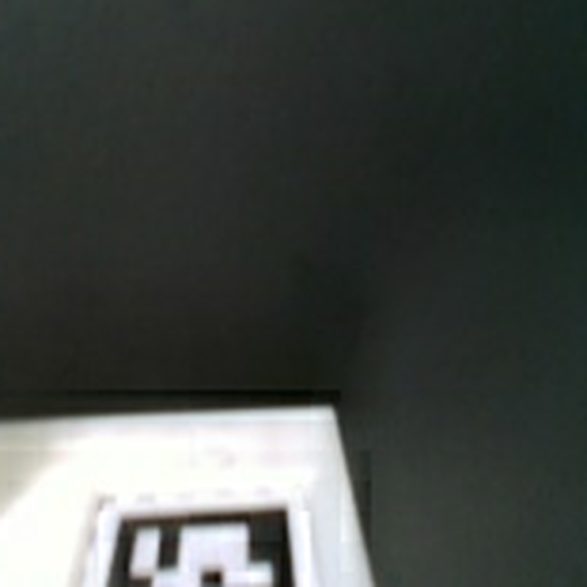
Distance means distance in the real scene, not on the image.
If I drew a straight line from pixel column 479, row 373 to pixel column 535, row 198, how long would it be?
Around 1.9 cm

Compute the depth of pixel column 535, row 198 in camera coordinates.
Around 10.3 cm

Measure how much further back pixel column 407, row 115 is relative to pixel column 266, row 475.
Around 2.4 cm

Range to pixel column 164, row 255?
Around 9.9 cm

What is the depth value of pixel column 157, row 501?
Around 7.1 cm

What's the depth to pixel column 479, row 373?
Around 10.7 cm

